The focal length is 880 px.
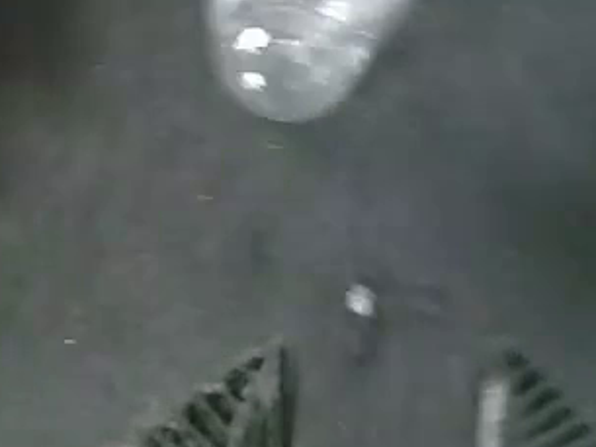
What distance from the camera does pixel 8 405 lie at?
0.24m

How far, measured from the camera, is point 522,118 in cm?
24.9

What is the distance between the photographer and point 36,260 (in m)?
0.24

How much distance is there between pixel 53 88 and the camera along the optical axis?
0.800 ft

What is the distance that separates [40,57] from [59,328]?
7.3 cm

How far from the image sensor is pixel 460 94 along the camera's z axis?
24.9 centimetres

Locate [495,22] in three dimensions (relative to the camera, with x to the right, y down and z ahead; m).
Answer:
(0.056, -0.057, 0.248)

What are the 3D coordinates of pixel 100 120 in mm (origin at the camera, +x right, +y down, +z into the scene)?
(-53, -28, 245)

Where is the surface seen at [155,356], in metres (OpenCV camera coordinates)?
(-0.039, 0.036, 0.247)

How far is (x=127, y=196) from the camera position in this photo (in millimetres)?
247

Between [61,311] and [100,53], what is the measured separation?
2.76 inches

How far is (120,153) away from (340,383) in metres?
0.09

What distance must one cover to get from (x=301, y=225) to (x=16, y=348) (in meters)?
0.08

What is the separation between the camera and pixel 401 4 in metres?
0.25

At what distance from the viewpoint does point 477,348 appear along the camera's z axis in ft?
0.81

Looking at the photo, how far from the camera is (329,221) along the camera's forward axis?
0.819ft

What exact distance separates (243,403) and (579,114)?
0.17 metres

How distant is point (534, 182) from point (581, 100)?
0.03 meters
